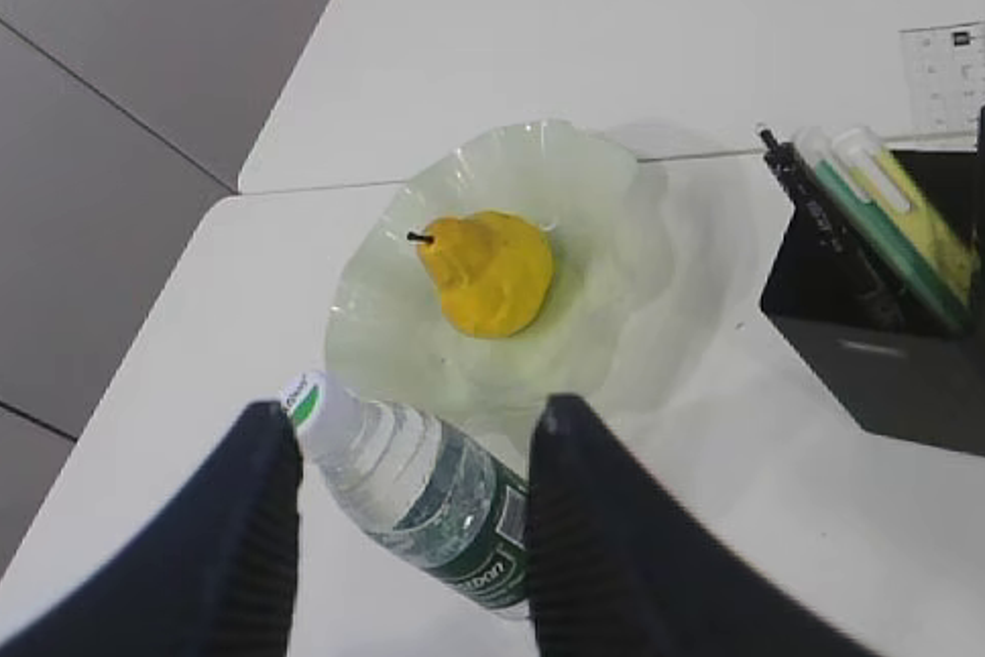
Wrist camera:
Query: Lateral offset, tool tip to the yellow pear at pixel (487, 261) in m? Answer in a sentence.
Result: Measured sideways from the fingers, the position of the yellow pear at pixel (487, 261) is 0.053 metres right.
Query: side-to-side offset of the bottle at pixel (420, 489) from fingertips
Give it in m. Answer in a sentence.
Result: With respect to the gripper tips, the lateral displacement of the bottle at pixel (420, 489) is 0.010 metres right.
Query: By how much should the gripper move forward to bring its tips level with the bottle at pixel (420, 489) in m? Answer in a sentence.
Result: For the fingertips to be even with the bottle at pixel (420, 489), the arm must advance 0.223 metres.
Query: How far does the TCP still need to travel forward to reach the level of the yellow pear at pixel (487, 261) in m? Answer in a sentence.
Result: Only counting the approach direction, the yellow pear at pixel (487, 261) is forward of the fingertip plane by 0.395 metres.
Query: quick one: wrist camera frame, up or down for the fingers to point at the bottle at pixel (420, 489)
Answer in a sentence.
Result: To point straight at the bottle at pixel (420, 489), the robot's hand shifts in its camera picture down.
